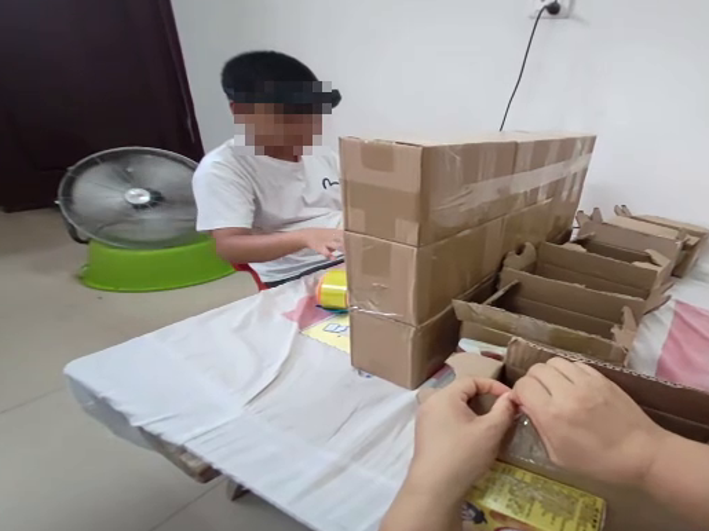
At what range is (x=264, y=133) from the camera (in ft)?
3.59

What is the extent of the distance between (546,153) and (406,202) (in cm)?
33.6

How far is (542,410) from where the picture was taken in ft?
0.94

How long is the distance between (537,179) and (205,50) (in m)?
1.96

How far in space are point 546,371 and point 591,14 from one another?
133.0 centimetres

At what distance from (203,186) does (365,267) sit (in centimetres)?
70.4

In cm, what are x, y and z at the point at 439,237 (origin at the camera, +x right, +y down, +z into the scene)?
(9.9, -4.3, 49.6)

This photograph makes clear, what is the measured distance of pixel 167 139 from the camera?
2431mm

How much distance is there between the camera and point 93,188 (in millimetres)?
2054

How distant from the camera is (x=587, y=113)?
1118mm

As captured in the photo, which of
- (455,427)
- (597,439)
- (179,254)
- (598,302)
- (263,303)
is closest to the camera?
(597,439)

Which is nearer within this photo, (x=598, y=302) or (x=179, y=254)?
(x=598, y=302)

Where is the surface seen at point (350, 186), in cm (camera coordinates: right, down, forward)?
(-0.1, -11.7, 50.4)

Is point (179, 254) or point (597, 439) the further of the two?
point (179, 254)

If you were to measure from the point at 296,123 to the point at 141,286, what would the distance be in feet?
4.55

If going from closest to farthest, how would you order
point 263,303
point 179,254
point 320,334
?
1. point 320,334
2. point 263,303
3. point 179,254

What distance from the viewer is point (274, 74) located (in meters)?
1.03

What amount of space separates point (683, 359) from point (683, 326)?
13.9 centimetres

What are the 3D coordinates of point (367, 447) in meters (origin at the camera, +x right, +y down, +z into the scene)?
(0.019, 0.276, 0.522)

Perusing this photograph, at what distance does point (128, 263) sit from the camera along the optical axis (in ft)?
7.02

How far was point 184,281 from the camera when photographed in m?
2.00

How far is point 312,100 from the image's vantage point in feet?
3.44

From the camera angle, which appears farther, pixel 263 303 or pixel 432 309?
pixel 263 303
